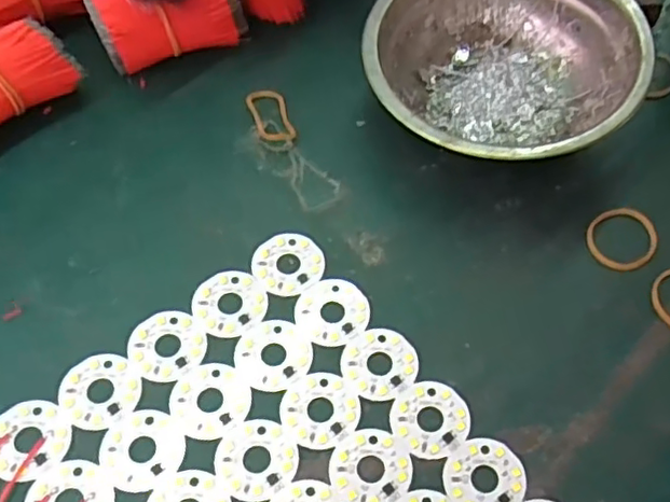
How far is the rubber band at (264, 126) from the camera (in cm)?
32.3
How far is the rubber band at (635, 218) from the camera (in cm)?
30.1
